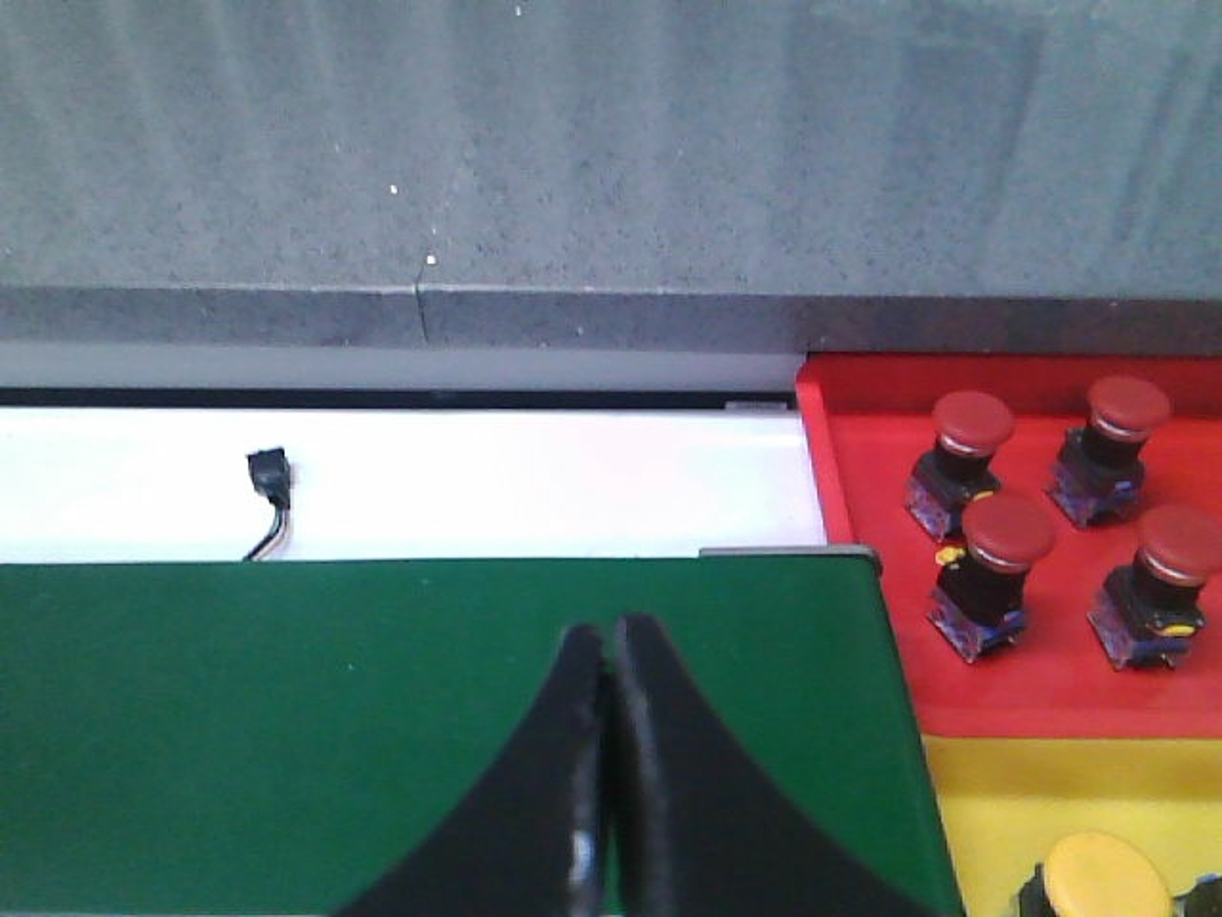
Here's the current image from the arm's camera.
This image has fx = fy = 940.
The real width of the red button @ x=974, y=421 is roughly 3.7 cm.
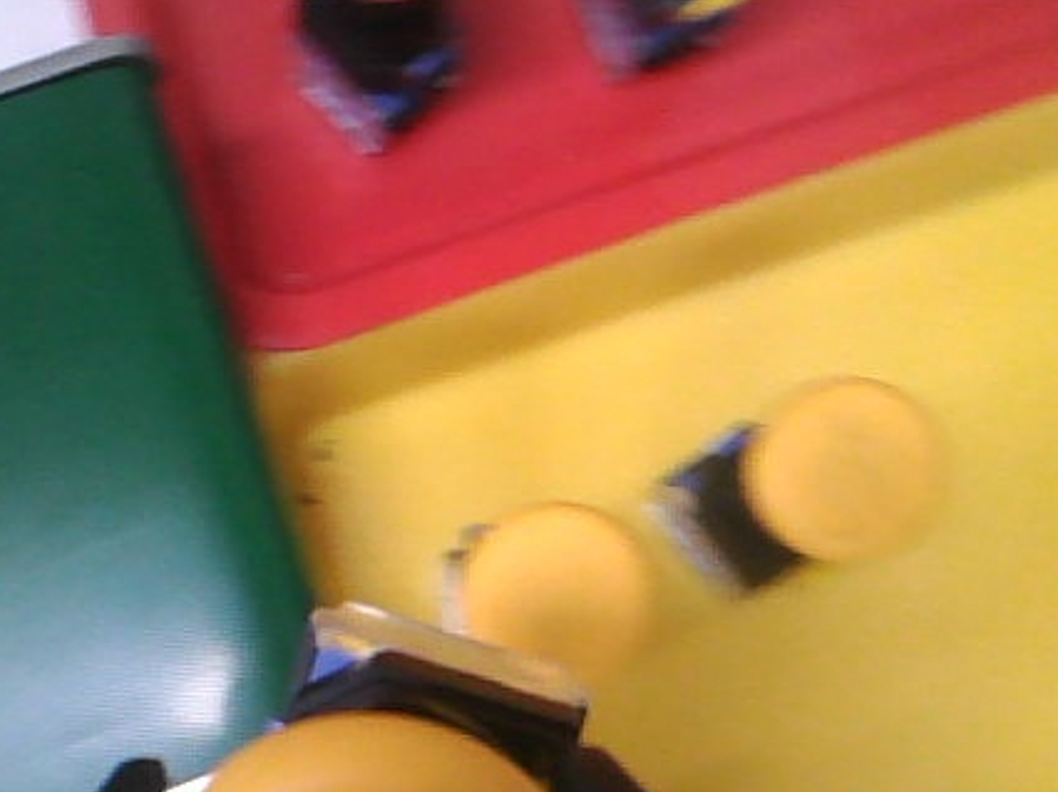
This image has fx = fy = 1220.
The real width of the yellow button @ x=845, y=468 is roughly 3.6 cm.
